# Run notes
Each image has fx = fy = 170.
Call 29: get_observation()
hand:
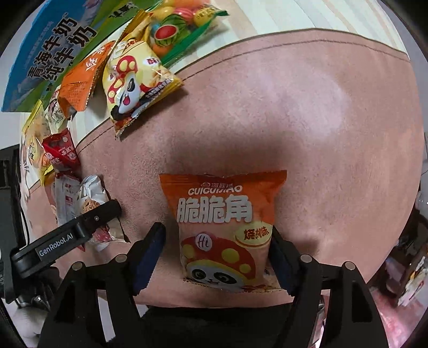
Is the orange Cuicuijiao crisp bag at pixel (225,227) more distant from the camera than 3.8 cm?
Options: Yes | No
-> Yes
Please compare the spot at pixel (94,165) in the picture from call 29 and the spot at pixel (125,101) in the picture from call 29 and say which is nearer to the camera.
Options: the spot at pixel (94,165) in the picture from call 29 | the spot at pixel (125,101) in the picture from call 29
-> the spot at pixel (125,101) in the picture from call 29
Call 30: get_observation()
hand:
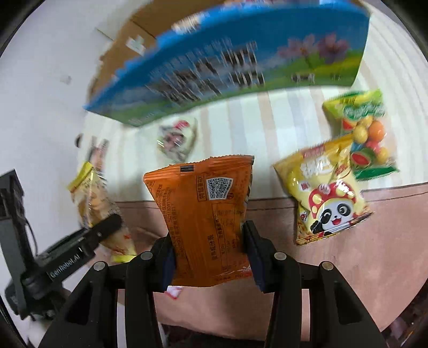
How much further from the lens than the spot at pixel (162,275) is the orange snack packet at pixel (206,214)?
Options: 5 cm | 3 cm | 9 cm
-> 3 cm
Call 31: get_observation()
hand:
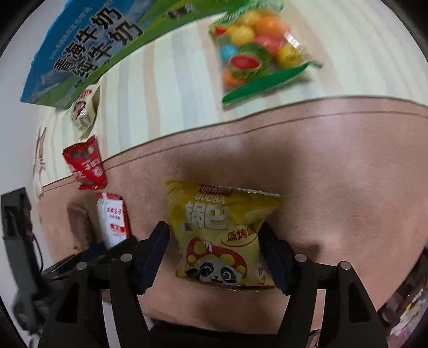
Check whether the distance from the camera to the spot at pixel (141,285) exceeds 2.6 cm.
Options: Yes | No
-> Yes
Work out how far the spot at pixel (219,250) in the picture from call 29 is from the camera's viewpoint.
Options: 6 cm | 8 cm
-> 8 cm
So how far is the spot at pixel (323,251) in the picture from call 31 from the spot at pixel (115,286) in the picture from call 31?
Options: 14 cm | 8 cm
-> 14 cm
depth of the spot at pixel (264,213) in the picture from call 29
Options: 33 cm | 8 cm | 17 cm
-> 8 cm
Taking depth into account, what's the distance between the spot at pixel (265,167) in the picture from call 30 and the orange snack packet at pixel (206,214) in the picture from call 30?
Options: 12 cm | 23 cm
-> 12 cm
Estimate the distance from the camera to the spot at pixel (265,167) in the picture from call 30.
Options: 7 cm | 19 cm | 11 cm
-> 19 cm
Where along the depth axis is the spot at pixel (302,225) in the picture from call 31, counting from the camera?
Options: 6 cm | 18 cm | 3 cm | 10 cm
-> 10 cm
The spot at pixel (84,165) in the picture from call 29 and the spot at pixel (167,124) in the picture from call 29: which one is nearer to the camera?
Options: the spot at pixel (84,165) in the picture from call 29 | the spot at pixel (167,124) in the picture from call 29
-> the spot at pixel (167,124) in the picture from call 29
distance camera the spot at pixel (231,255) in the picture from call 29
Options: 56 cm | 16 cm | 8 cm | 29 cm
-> 8 cm
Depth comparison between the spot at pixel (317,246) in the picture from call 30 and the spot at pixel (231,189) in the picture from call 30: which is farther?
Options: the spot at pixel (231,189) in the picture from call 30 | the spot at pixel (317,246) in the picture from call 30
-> the spot at pixel (317,246) in the picture from call 30
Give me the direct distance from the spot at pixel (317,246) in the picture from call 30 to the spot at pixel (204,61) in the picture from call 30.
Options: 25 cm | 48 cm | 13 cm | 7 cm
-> 25 cm
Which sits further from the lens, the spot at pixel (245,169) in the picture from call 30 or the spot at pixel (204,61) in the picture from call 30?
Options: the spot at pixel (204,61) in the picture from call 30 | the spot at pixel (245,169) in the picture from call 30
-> the spot at pixel (204,61) in the picture from call 30
